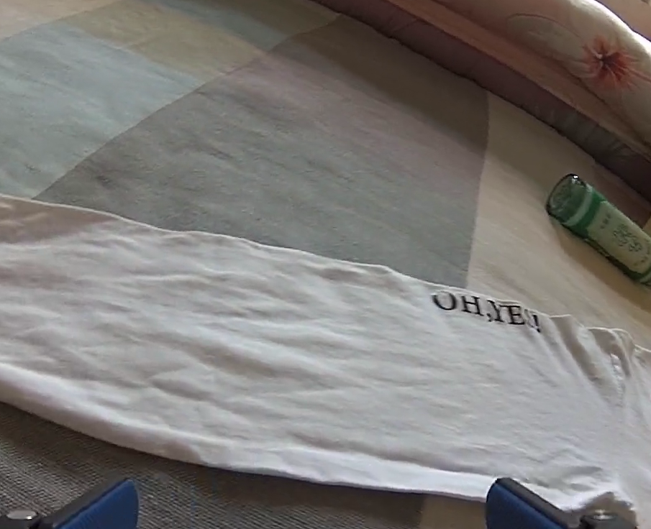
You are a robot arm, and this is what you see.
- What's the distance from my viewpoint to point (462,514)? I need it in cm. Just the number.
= 21.0
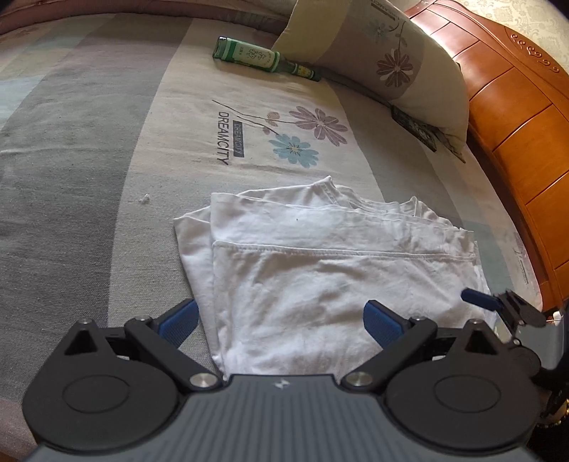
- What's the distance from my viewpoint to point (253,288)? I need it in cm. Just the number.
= 22.7
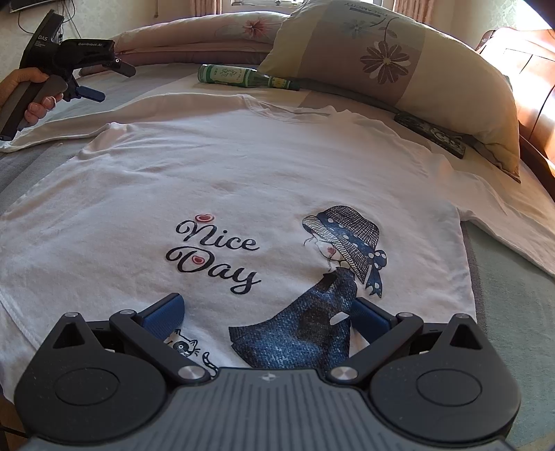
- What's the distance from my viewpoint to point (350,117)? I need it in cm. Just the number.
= 38.2
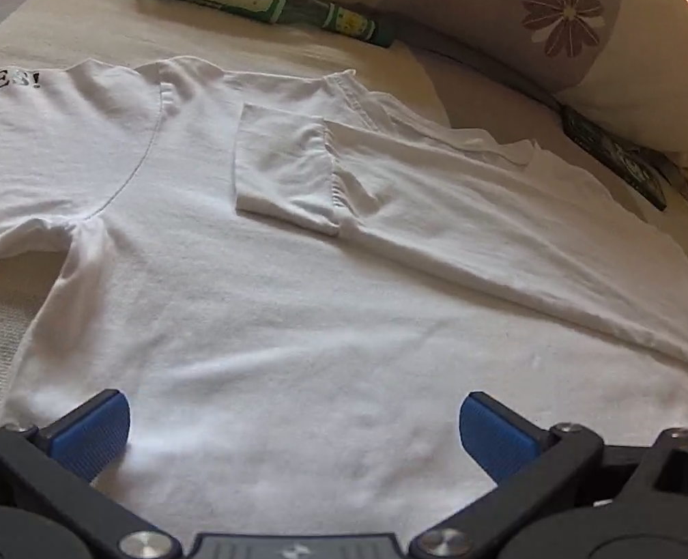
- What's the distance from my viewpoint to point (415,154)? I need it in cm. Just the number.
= 32.6
